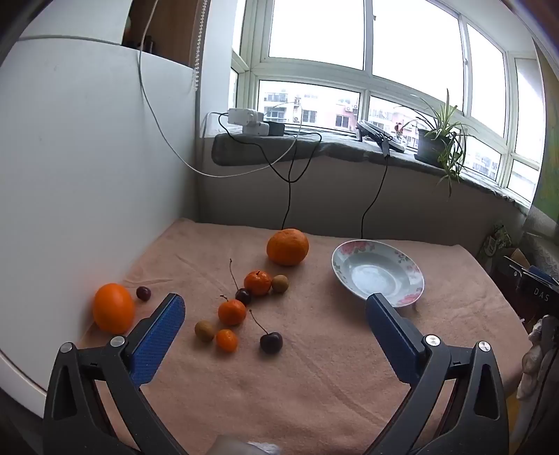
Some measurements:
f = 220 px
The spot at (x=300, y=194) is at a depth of 0.579m.
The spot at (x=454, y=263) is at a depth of 0.403m.
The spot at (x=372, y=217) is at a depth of 0.594m.
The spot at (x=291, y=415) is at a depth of 0.159m.
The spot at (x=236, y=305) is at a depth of 0.261m.
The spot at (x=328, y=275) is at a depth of 0.363m.
